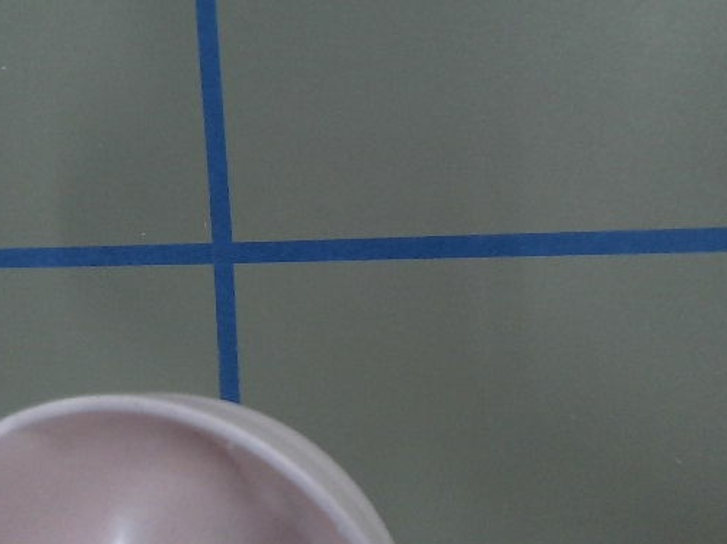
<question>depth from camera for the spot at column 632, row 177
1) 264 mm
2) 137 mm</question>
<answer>1</answer>
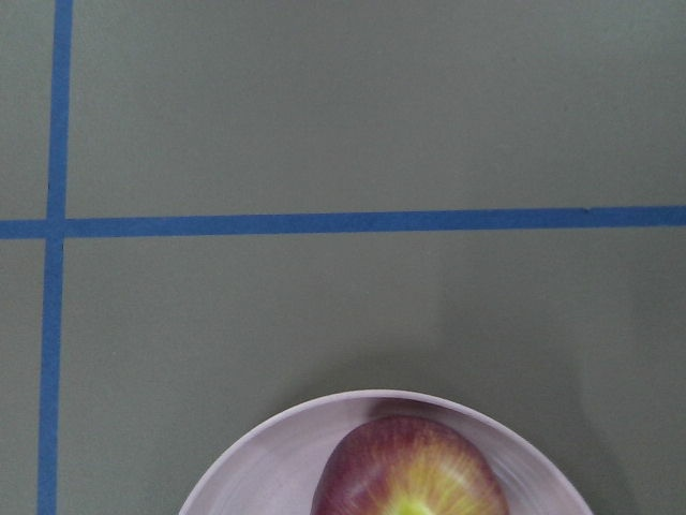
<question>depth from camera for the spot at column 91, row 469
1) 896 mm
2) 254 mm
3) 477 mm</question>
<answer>2</answer>
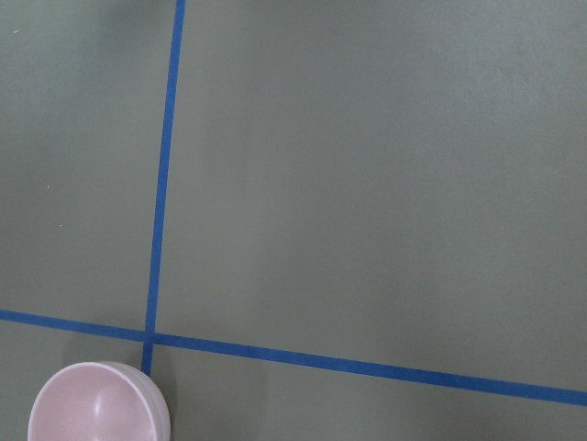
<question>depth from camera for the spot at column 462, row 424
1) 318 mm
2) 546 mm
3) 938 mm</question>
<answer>1</answer>
